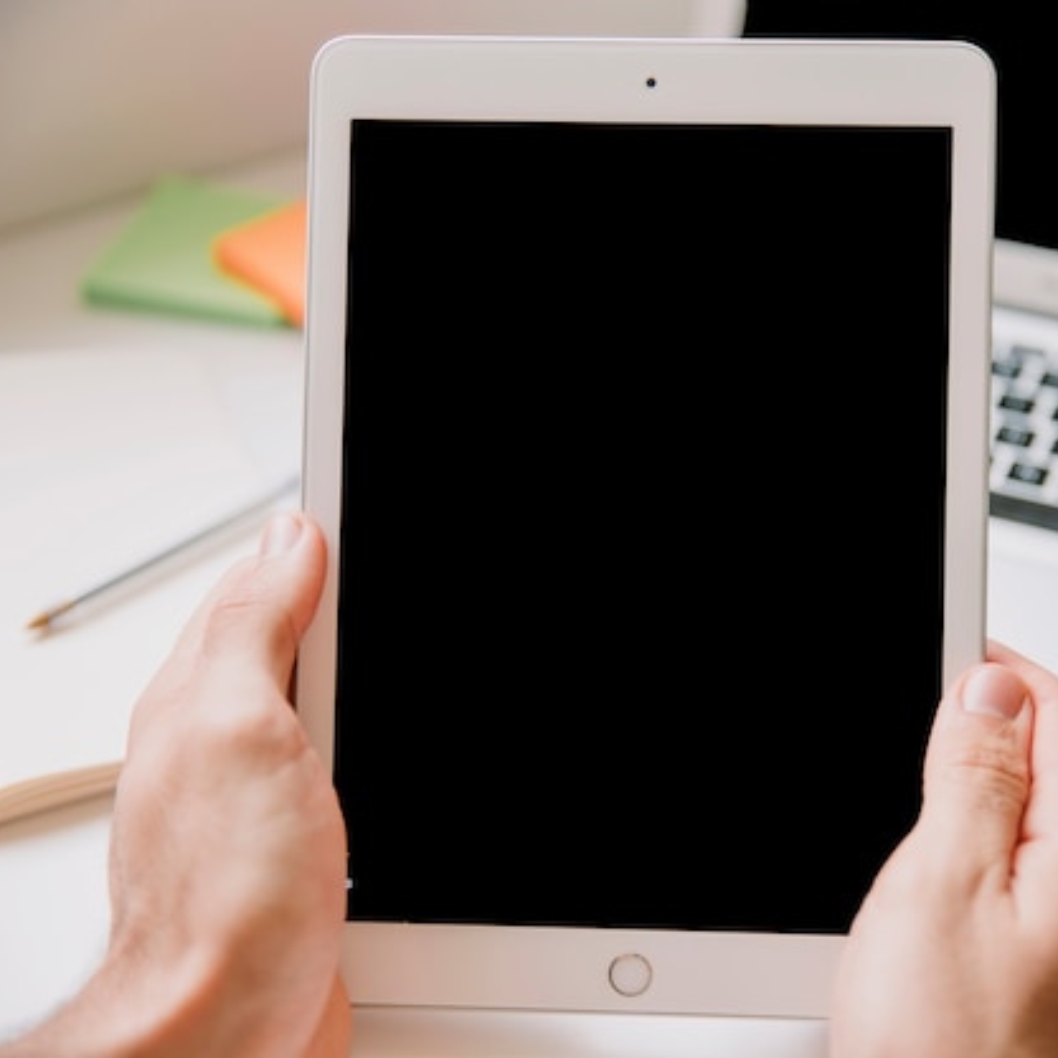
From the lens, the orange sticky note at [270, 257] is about 0.916 m away.
